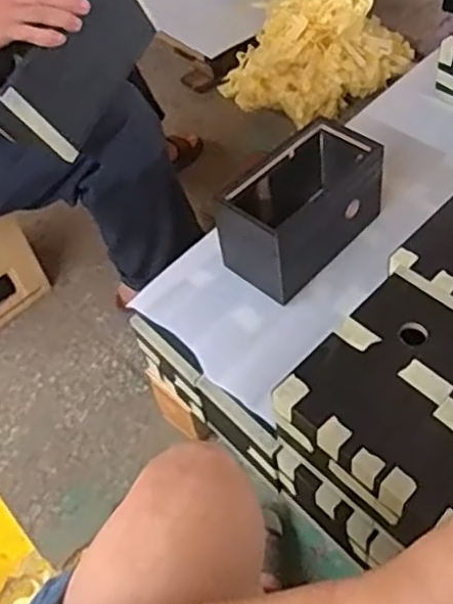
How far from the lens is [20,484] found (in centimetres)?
110.1

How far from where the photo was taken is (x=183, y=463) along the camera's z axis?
18.87 inches

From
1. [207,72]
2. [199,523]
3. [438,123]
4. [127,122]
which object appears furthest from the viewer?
[207,72]

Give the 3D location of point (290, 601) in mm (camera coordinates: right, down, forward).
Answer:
(32, 138, 331)

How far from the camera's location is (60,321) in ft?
4.253

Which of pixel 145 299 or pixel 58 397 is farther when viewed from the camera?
pixel 58 397

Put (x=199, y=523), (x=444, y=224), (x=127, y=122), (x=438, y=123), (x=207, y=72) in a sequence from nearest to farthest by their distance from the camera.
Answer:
(x=199, y=523) → (x=444, y=224) → (x=127, y=122) → (x=438, y=123) → (x=207, y=72)

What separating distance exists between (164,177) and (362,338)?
44.7 centimetres

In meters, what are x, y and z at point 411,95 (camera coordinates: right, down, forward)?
(0.336, -0.376, 1.137)

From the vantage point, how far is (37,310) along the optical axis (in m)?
1.333

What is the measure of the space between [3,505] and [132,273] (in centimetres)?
38.3

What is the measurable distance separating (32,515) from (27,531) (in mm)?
29

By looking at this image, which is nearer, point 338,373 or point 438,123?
point 338,373

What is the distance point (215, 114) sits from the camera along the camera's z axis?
66.58 inches

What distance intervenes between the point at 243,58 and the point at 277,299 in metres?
0.877

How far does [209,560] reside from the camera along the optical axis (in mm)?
436

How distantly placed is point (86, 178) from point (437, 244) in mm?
483

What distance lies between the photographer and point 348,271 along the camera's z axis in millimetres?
915

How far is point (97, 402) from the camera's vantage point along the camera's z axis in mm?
1173

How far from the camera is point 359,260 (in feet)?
3.029

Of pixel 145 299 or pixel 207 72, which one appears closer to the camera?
pixel 145 299

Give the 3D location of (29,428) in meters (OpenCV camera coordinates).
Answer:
(-0.317, 0.199, 1.165)

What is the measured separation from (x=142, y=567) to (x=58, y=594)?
0.069m
